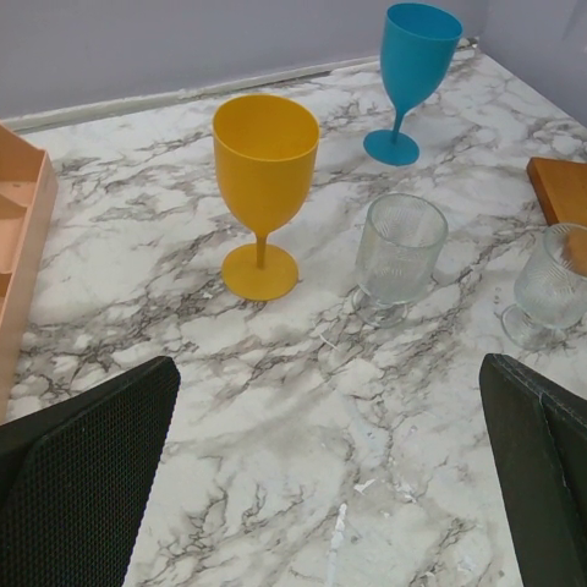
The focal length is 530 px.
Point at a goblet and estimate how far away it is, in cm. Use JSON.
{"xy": [263, 125], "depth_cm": 43.1}
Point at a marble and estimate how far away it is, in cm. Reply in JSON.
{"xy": [324, 482], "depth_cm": 40.4}
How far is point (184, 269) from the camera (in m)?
0.51
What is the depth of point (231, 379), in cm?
44.5
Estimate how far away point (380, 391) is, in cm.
46.2
